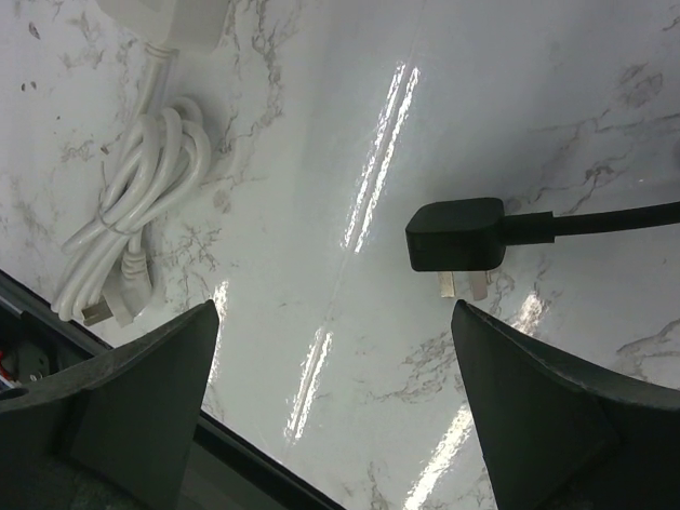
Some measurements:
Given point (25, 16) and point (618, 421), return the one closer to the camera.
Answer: Point (618, 421)
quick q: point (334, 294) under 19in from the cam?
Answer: Yep
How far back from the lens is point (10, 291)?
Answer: 15.2in
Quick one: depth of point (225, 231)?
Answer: 9.6in
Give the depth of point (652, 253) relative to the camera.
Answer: 6.1in
